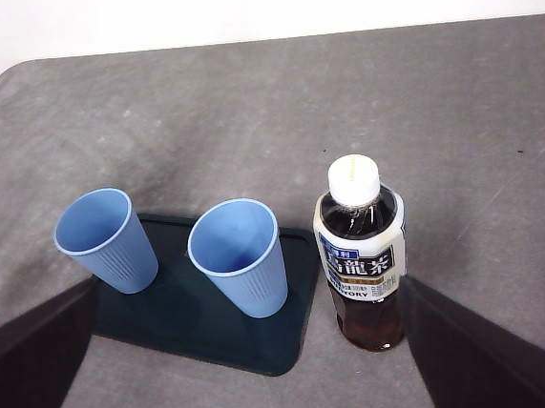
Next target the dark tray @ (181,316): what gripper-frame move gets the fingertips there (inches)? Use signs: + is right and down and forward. (-2.8, 8.6, 10.6)
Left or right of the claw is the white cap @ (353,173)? right
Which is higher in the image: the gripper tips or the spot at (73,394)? the gripper tips
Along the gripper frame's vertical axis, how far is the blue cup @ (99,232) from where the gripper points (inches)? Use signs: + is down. 5.8
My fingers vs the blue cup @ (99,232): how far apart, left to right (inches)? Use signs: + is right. -6.5
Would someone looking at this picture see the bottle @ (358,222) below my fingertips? no
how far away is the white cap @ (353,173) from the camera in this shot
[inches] 10.4
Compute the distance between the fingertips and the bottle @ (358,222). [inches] 6.5
